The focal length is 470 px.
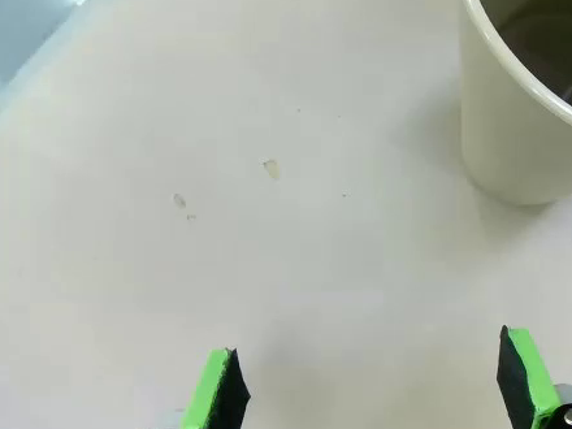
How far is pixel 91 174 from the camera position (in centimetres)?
29.7

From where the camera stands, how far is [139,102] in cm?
29.3

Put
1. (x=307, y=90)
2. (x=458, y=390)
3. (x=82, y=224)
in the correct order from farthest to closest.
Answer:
(x=82, y=224) > (x=307, y=90) > (x=458, y=390)

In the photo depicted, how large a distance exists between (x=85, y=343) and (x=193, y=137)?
152 millimetres

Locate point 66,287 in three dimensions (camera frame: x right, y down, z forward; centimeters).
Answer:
(-14.9, 5.0, 29.4)

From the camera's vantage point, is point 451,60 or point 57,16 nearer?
point 451,60

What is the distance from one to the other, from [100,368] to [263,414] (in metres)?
0.11

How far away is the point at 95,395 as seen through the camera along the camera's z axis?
0.915 ft

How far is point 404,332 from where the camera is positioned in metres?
0.23

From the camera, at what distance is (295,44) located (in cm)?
26.6

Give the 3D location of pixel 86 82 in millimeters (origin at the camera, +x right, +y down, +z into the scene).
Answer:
(-144, -93, 309)

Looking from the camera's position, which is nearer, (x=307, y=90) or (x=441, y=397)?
(x=441, y=397)

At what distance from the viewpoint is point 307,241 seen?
251 mm

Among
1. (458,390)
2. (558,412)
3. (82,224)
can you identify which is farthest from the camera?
(82,224)

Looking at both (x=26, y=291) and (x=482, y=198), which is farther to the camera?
(x=26, y=291)

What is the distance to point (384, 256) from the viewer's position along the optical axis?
0.783ft

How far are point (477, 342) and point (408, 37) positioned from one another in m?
0.17

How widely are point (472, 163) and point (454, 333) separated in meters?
0.09

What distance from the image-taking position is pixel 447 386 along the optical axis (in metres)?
0.22

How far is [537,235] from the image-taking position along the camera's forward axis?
0.22 metres

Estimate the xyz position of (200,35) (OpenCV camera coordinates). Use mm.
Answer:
(-56, -114, 286)

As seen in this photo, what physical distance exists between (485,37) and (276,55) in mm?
203

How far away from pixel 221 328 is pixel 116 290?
0.08 metres
